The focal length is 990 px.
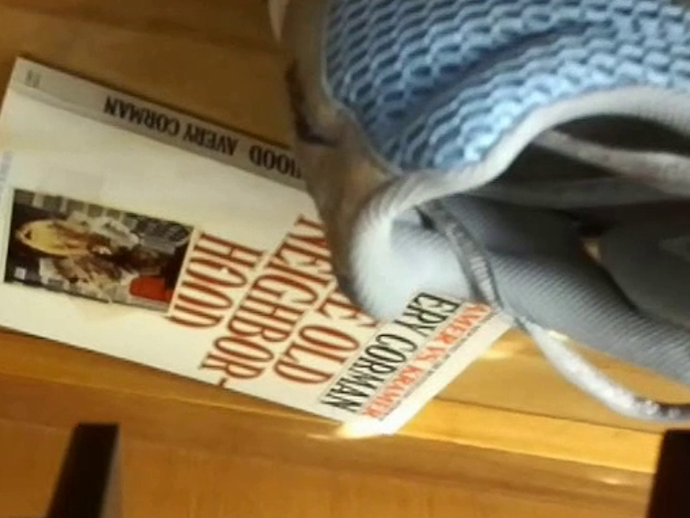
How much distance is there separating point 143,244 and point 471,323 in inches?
4.42

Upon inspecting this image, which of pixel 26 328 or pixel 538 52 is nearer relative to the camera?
pixel 538 52

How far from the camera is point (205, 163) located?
28.7 cm

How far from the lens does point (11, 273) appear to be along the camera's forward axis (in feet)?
1.059

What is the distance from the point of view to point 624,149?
6.69 inches

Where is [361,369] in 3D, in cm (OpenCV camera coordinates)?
(0.5, 4.0, 36.2)

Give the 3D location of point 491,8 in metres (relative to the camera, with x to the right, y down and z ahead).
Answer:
(0.024, -0.042, 0.178)

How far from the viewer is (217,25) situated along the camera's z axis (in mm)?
268

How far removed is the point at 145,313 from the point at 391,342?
0.086 m

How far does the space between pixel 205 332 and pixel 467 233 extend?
150 mm

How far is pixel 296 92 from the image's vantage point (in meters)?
0.188

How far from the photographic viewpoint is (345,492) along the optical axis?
426 mm

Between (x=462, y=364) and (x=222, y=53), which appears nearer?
(x=222, y=53)

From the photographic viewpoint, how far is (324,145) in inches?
7.21

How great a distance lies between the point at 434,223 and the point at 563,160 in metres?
0.033

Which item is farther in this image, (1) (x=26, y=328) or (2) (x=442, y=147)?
(1) (x=26, y=328)

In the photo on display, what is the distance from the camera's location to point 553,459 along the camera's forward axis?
414 millimetres

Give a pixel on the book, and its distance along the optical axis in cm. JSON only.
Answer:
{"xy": [121, 255], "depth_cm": 31.7}
